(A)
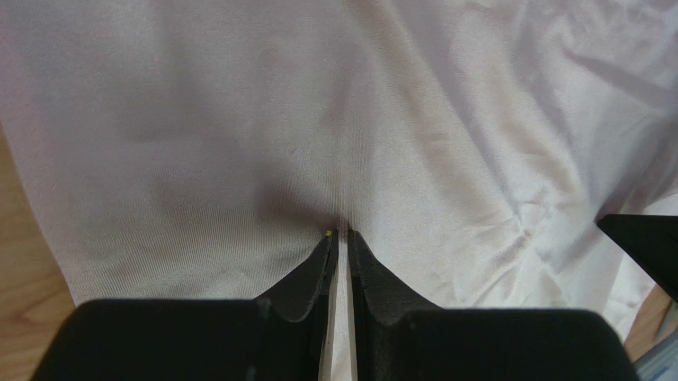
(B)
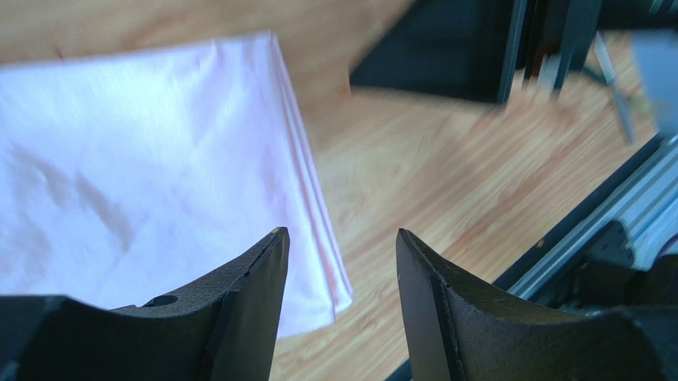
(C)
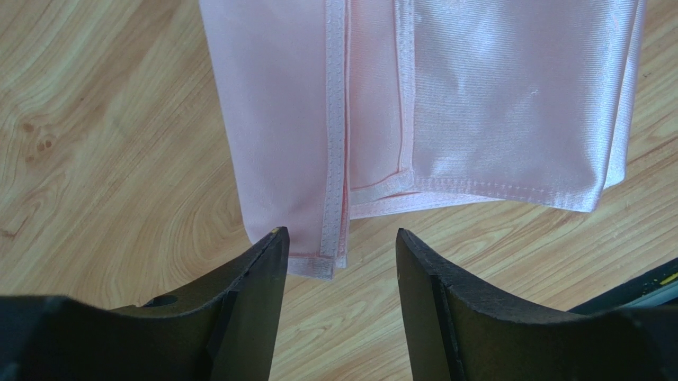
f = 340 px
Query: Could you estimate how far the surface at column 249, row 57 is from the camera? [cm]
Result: About 14.4 cm.
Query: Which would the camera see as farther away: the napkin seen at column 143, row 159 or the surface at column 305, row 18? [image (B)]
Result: The surface at column 305, row 18 is the more distant one.
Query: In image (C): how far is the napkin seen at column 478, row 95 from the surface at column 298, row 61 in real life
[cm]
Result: 7.7 cm
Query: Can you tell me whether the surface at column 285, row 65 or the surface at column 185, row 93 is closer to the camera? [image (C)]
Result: I'd say the surface at column 285, row 65.
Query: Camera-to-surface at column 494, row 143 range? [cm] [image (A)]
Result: Depth: 17.8 cm.
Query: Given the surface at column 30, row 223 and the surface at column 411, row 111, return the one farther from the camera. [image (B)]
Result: Probably the surface at column 411, row 111.
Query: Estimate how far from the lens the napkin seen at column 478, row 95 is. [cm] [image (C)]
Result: 14.7 cm.
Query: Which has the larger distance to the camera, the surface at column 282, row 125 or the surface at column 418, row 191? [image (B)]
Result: The more distant is the surface at column 418, row 191.
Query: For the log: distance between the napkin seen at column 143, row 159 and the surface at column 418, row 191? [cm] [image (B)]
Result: Close to 24.4 cm.
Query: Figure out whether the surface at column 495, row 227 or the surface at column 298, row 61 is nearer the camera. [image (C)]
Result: The surface at column 298, row 61, I think.
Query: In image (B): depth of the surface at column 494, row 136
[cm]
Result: 38.1 cm, roughly.
